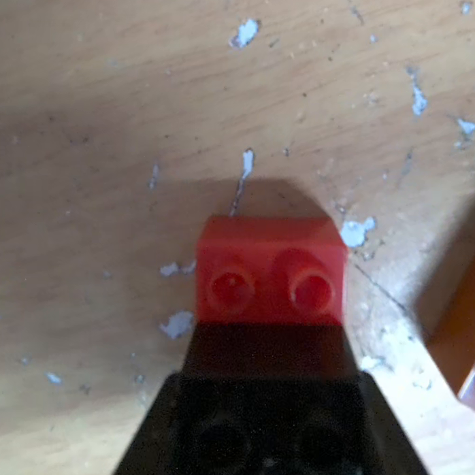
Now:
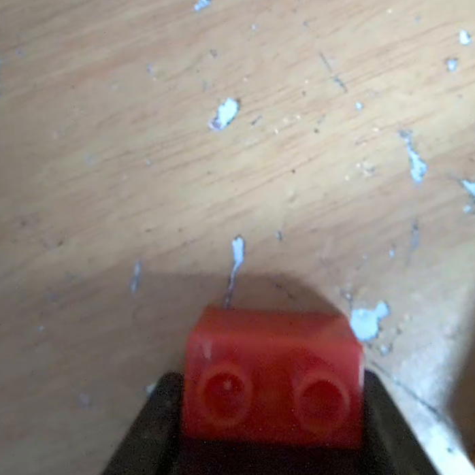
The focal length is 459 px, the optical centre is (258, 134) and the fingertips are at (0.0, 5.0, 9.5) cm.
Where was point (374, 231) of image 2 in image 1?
[372, 156]
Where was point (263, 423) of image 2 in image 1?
[262, 310]
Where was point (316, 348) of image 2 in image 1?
[310, 252]
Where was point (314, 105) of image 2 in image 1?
[330, 34]
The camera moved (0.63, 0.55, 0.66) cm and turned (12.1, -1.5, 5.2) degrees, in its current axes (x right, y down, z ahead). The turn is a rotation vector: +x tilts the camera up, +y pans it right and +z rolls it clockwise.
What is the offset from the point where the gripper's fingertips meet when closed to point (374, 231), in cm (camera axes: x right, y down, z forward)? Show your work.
Match in image 1: (372, 156)
Lens distortion: small
Without the rotation = (372, 156) rotated by (-12.1, 1.5, -5.2) degrees = (395, 244)
Parallax in x = 395 - 374 = 21 px
Pixels from centre = 395 - 258 = 137 px
Depth = (focal length * move right - pixels from centre * move ahead) / parallax = (459 * 0.63 - 137 * 0.66) / 21 = (289.17 - 90.42) / 21 = 198.75 / 21 = 9.5 cm
Right of the camera = (x - centre x) * depth / focal length = (374 - 258) * 9.5 / 459 = 2.4 cm
Down from the camera = (y - centre y) * depth / focal length = (231 - 134) * 9.5 / 459 = 2.0 cm
Offset = (right, down, depth) - fingertips = (2.4, 2.0, 9.5) - (0.0, 5.0, 9.5) = (2.4, -3.0, 0.0) cm
If I closed now, would that point be between the fingertips? no
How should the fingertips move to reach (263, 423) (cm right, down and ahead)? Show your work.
Match in image 1: (262, 310)
Lens distortion: small
Without the rotation = (262, 310) rotated by (-12.1, 1.5, -5.2) degrees = (298, 431)
Parallax in x = 298 - 263 = 35 px
Pixels from centre = 298 - 258 = 40 px
Depth = (focal length * move right - pixels from centre * move ahead) / parallax = (459 * 0.63 - 40 * 0.66) / 35 = (289.17 - 26.4) / 35 = 262.77 / 35 = 7.5 cm
Right of the camera: about 0.1 cm
Down from the camera: about 4.4 cm
Offset = (right, down, depth) - fingertips = (0.1, 4.4, 7.5) - (0.0, 5.0, 9.5) = (0.1, -0.6, -2.0) cm
If I closed now, would that point be between the fingertips? maybe
